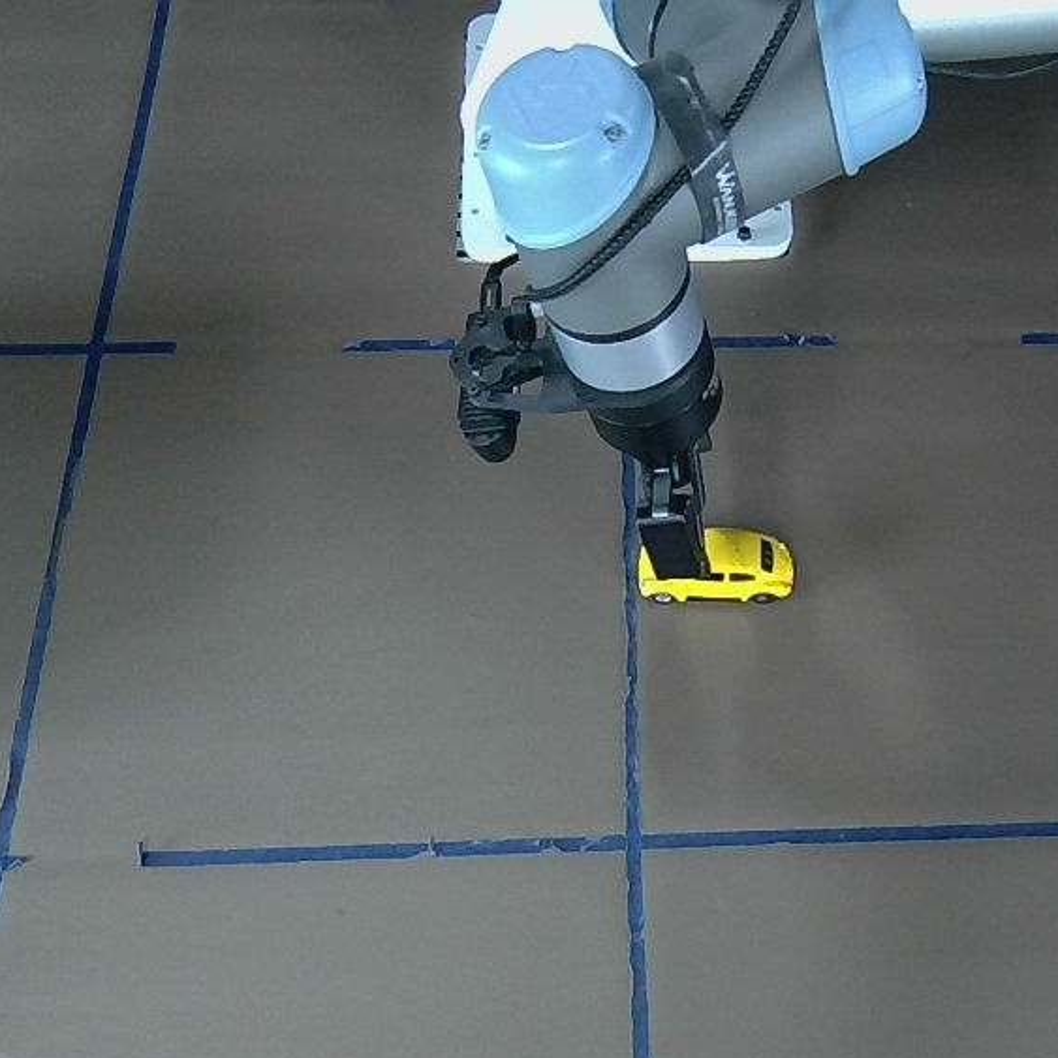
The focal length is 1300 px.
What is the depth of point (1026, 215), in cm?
106.4
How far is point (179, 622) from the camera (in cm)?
88.2
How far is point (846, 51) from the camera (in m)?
0.55
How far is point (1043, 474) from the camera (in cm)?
96.3
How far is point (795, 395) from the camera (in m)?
0.98
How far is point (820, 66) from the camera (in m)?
0.55
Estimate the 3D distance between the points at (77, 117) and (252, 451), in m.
0.38
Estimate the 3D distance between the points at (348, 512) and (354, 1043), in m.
0.37
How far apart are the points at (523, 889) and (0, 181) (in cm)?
72.2
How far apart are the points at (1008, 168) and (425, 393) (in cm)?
52.0
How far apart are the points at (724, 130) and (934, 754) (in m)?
0.45
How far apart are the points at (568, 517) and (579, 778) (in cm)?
20.0
